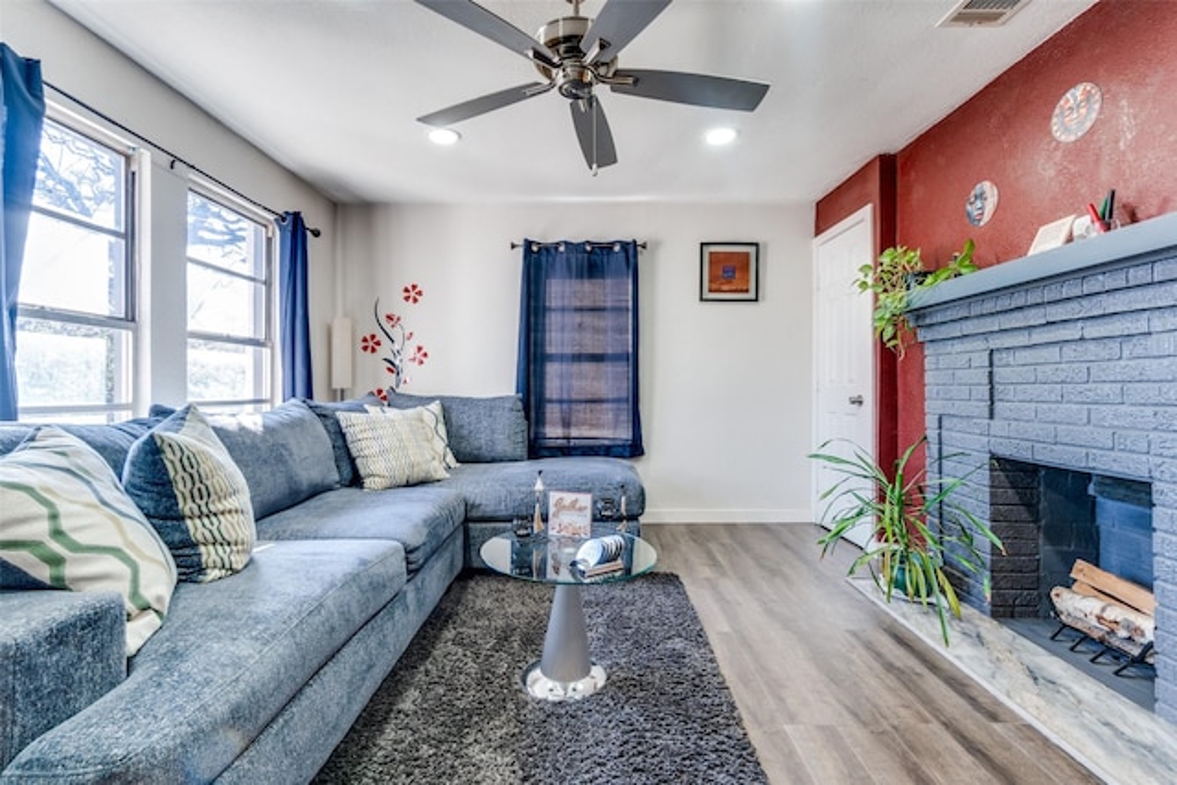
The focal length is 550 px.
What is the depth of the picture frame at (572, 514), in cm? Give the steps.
Edges: (569, 491), (569, 537)
Physical span ≈ 16.8 cm
Span in pixels = 537 - 491 = 46 px
Depth = focal length · physical span / span in pixels = 550 · 16.8 / 46 = 200.9 cm
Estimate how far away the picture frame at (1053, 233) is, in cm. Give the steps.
Edges: (1026, 256), (1075, 216)
Physical span ≈ 22.8 cm
Span in pixels = √((1075 - 1026)² + (256 - 216)²) = 63 px
Depth = focal length · physical span / span in pixels = 550 · 22.8 / 63 = 199.0 cm
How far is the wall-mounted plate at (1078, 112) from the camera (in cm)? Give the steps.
Edges: (1095, 84), (1057, 141)
Physical span ≈ 25.1 cm
Span in pixels = √((1095 - 1057)² + (141 - 84)²) = 69 px
Depth = focal length · physical span / span in pixels = 550 · 25.1 / 69 = 200.1 cm
